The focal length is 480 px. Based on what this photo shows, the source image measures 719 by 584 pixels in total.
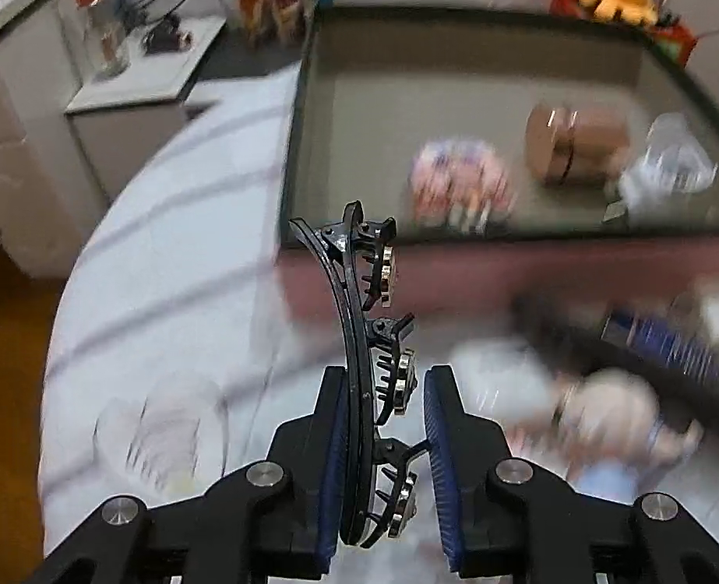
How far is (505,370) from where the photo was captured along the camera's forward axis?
0.617 ft

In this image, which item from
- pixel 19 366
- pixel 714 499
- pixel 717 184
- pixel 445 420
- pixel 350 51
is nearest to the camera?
pixel 445 420

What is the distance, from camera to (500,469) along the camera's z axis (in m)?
0.08

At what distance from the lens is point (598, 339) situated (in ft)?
0.59

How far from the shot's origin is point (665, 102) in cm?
30.3

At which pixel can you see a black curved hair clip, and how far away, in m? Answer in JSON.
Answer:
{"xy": [368, 353], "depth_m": 0.118}

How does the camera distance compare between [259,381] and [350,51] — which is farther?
[350,51]

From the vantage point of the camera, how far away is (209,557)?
0.06 meters

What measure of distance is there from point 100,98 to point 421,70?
845 millimetres

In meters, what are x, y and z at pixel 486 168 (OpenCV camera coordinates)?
(0.068, -0.066, 0.245)

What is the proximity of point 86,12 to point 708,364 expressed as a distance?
114.0cm

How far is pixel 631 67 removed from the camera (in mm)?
332

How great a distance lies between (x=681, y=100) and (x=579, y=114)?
13.0 centimetres

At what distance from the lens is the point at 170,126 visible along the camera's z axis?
92.1 centimetres

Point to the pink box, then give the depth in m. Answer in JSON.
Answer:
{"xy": [473, 283], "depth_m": 0.205}

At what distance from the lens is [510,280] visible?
20.5 cm

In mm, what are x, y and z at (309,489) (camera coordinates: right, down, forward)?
(-9, 34, 79)

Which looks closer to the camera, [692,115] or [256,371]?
[256,371]

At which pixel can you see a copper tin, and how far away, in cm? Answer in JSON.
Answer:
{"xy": [574, 142], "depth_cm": 23.5}

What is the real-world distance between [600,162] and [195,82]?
3.043ft

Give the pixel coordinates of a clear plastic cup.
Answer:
[667,166]
